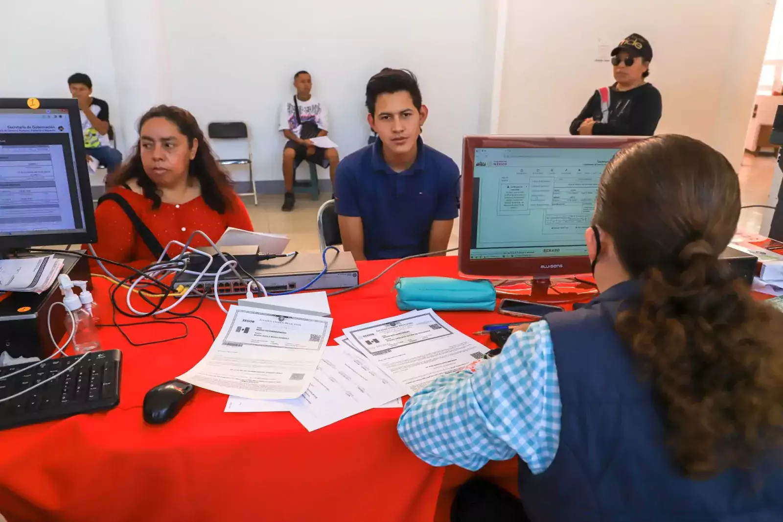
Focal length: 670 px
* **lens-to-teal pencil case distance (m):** 1.46
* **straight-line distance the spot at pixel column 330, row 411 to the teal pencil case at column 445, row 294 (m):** 0.43
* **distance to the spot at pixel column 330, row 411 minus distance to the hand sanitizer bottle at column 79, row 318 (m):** -0.21
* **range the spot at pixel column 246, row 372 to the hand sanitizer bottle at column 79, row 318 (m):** 0.39
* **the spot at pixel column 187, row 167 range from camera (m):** 2.05
